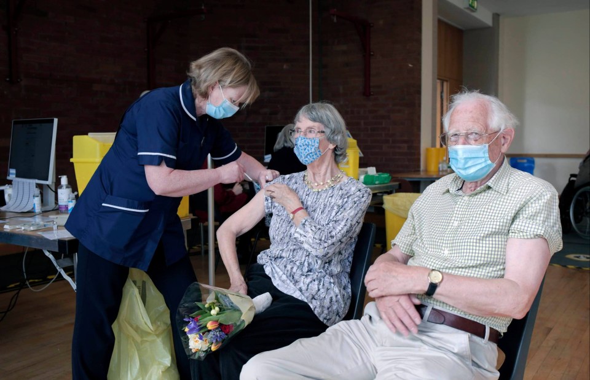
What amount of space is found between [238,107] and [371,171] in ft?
10.0

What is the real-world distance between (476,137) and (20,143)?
2.61 meters

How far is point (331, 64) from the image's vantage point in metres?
7.05

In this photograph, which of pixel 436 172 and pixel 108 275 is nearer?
pixel 108 275

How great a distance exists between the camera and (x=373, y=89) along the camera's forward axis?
270 inches

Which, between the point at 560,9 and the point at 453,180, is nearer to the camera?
the point at 453,180

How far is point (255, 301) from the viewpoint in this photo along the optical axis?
5.78 feet

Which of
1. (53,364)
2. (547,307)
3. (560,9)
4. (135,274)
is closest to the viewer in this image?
(135,274)

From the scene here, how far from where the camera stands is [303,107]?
2.07m

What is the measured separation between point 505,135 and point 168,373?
149 centimetres

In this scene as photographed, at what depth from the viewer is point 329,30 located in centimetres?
701

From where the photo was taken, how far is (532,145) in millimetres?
9875

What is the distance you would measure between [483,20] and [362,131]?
3.57 m

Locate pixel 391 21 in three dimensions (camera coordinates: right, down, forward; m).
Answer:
(1.16, -2.02, 6.72)

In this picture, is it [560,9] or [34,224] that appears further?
[560,9]

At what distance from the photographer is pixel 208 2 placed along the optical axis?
21.8 feet

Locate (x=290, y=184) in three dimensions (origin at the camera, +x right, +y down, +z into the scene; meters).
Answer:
(-0.02, -0.02, 2.04)

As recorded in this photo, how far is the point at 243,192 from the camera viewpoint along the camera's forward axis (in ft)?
17.1

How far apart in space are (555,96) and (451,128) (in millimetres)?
9003

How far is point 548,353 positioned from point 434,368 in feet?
6.14

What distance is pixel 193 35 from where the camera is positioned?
6.67m

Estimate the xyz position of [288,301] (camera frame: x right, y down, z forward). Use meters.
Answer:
(-0.02, 0.36, 1.79)

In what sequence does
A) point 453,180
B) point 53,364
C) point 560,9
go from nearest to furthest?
point 453,180 → point 53,364 → point 560,9
